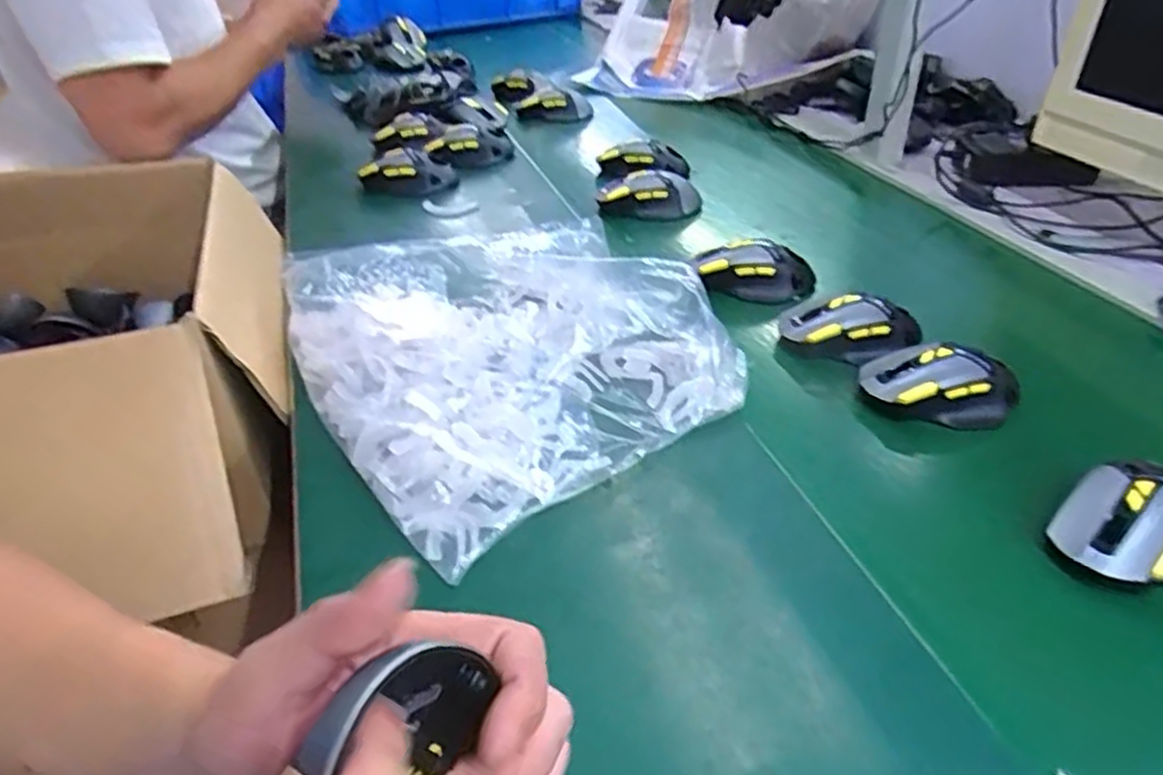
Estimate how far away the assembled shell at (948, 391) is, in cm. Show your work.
Endpoints: (858, 370), (1019, 399)
True size ≈ 12.0 cm
Apparent size = √((1019 − 858)² + (399 − 370)²) = 164 px
Focal length ≈ 730 px
Distance from the camera = focal length × true size / apparent size = 730 × 12.0 / 164 = 53.4 cm
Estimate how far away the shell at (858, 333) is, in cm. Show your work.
Endpoints: (780, 346), (910, 313)
True size ≈ 10.9 cm
Apparent size = √((910 − 780)² + (346 − 313)²) = 134 px
Distance from the camera = focal length × true size / apparent size = 730 × 10.9 / 134 = 59.4 cm
